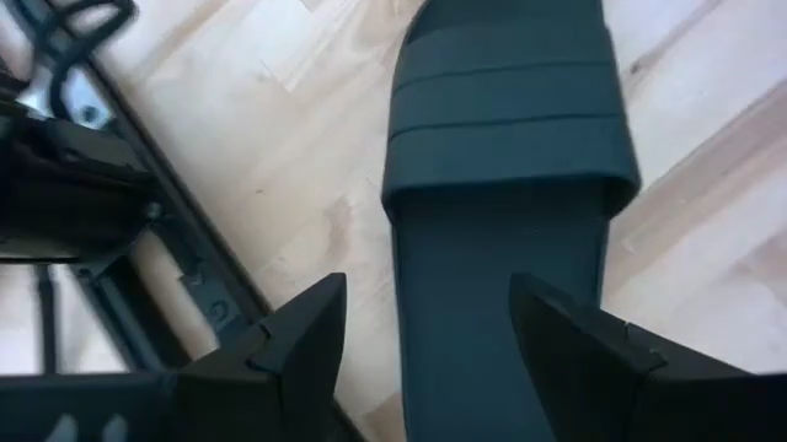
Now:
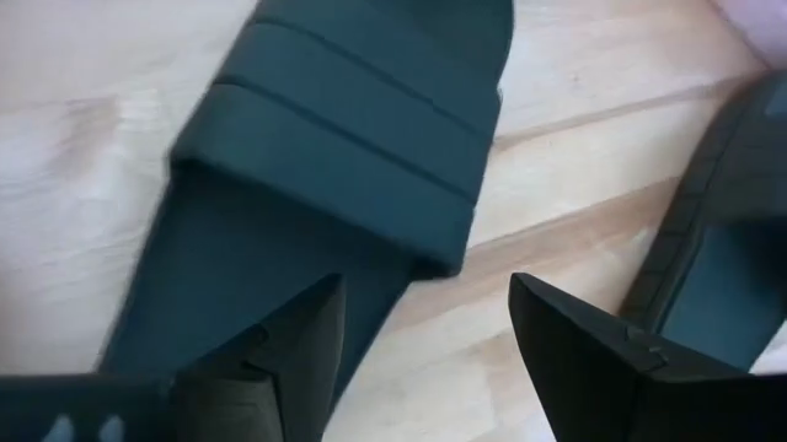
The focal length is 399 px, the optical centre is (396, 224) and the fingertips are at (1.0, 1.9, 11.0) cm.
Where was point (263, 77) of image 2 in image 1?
[416, 117]
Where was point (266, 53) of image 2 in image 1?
[411, 102]
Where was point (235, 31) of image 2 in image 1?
[388, 108]
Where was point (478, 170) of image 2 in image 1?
[614, 91]
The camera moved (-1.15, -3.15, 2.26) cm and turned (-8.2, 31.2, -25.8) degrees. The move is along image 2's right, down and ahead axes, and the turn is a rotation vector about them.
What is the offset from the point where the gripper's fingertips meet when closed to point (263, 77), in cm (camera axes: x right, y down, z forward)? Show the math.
Match in image 1: (416, 117)
Lens distortion: small
Without the rotation = (416, 117) rotated by (8.2, -31.2, 25.8) degrees = (254, 9)
Parallax in y = 9 − 77 = -68 px
Pixels from centre = 9 − 224 = -215 px
Depth = (focal length × move down − pixels from centre × move ahead) / parallax = (399 × (-3.15) − (-215) × 2.26) / (-68) = (-1256.85 − (-485.9)) / (-68) = -770.95 / (-68) = 11.3 cm
Right of the camera = (x − centre x) × depth / focal length = (263 − 396) × 11.3 / 399 = -3.8 cm
Down from the camera = (y − centre y) × depth / focal length = (77 − 224) × 11.3 / 399 = -4.2 cm
From the fingertips = (right, down, depth) − fingertips = (-3.8, -4.2, 11.3) − (1.0, 1.9, 11.0) = (-4.8, -6.1, 0.3) cm
Between the fingers? no
